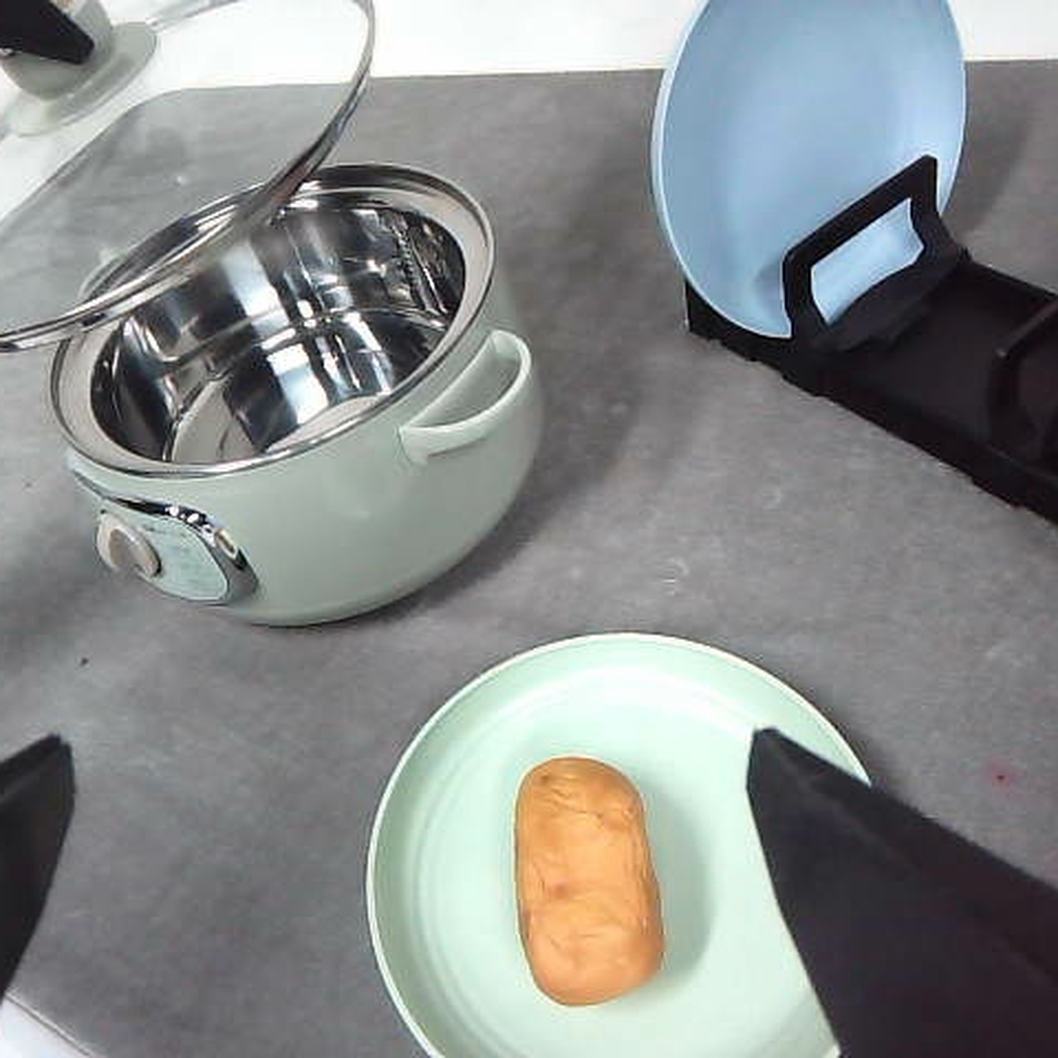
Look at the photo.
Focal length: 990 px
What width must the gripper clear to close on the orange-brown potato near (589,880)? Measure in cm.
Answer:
I'd say 4.9 cm.
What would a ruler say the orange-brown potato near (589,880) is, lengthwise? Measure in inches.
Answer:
Looks like 3.5 in.
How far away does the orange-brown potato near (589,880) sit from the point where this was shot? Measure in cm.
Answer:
About 35.5 cm.
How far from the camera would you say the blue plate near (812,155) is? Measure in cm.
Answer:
53.5 cm.
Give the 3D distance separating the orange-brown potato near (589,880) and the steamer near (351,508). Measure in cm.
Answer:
My estimate is 18.8 cm.
